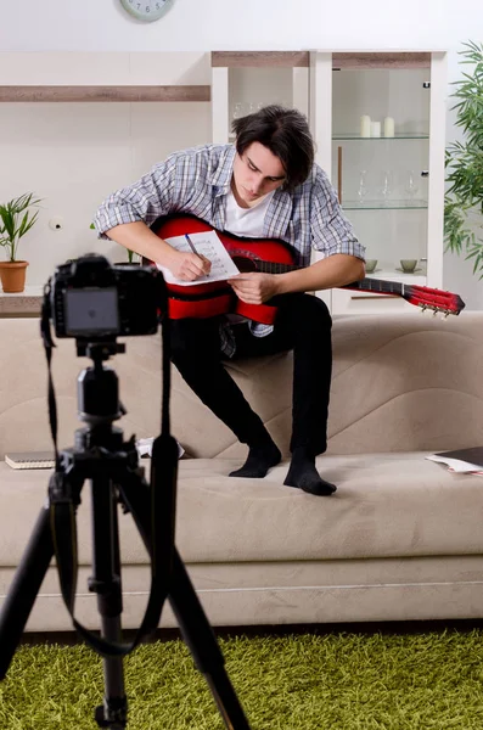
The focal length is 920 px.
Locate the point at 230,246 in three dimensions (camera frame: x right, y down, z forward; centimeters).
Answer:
(-3, -31, 238)

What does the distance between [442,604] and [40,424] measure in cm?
115

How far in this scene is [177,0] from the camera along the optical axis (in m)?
4.62

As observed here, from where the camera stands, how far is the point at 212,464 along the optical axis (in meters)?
2.41

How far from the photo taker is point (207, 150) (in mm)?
2438

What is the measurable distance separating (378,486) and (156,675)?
65 centimetres

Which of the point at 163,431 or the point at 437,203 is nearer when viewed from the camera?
the point at 163,431

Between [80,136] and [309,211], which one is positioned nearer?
[309,211]

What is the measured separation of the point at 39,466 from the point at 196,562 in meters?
0.50

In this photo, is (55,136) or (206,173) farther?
(55,136)

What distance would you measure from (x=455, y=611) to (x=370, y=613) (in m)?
0.20

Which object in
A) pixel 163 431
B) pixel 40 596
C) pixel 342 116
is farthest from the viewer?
pixel 342 116

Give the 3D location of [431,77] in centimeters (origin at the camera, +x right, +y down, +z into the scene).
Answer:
(89, -135, 431)

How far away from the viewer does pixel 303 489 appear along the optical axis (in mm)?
2109

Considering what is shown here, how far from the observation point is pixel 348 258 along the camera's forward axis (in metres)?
2.39

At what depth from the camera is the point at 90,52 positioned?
4.45 meters

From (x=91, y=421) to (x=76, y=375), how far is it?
147 cm

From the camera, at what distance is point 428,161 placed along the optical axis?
4.37m

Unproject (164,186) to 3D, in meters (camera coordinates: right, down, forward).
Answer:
(-0.20, -0.46, 2.38)

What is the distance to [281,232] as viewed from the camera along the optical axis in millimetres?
2412

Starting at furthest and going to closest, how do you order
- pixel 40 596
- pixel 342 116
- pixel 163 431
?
pixel 342 116
pixel 40 596
pixel 163 431

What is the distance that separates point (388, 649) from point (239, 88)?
304 cm

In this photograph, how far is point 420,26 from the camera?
475 cm
